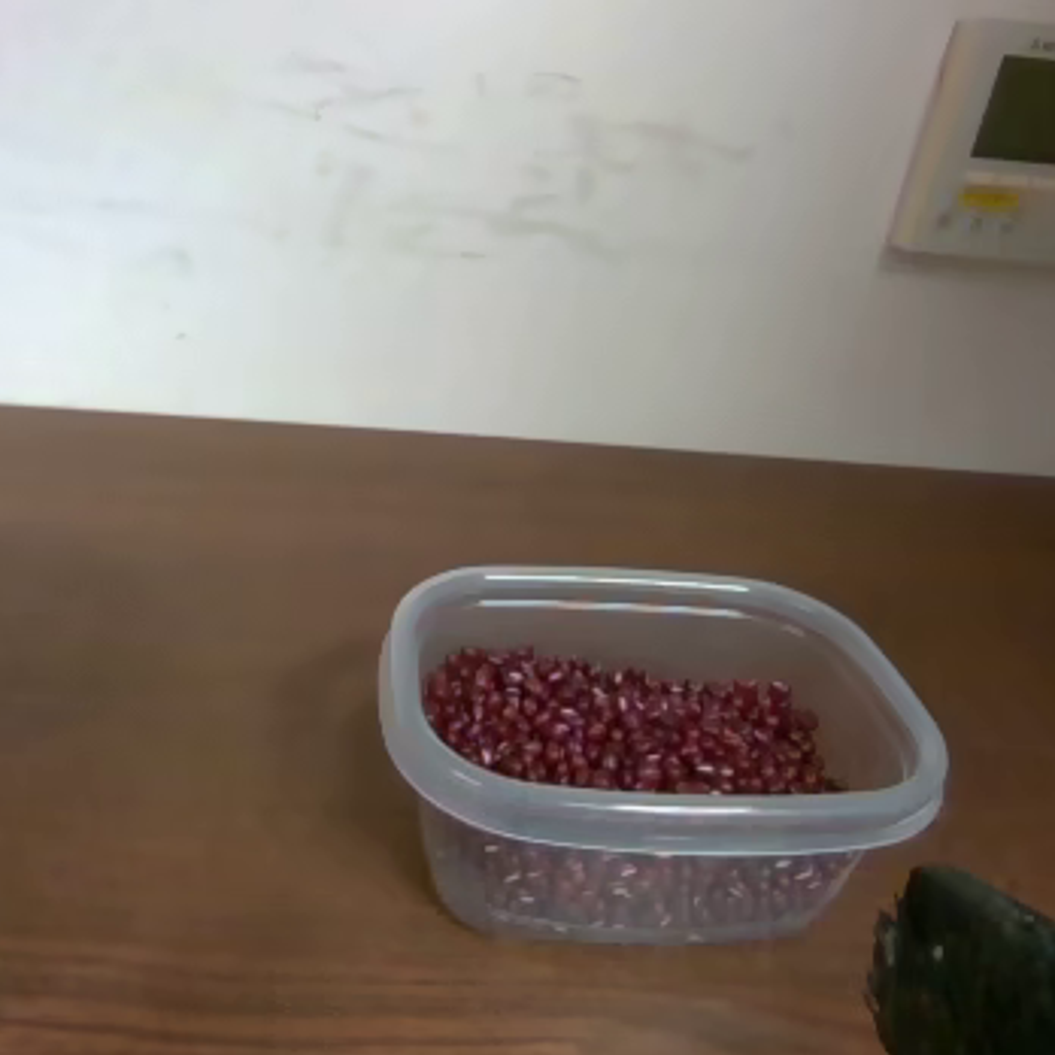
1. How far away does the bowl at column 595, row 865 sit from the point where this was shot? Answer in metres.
0.265
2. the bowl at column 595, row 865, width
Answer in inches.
6.1
